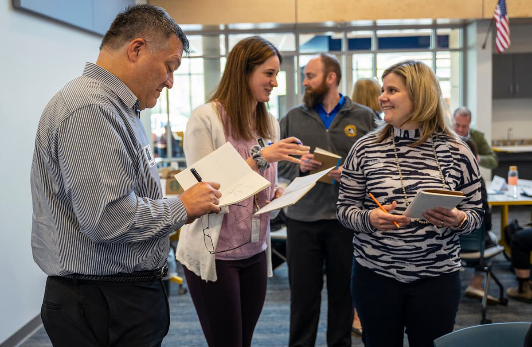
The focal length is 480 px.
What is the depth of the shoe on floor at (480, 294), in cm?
406.6
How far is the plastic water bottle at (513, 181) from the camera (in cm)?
461.7
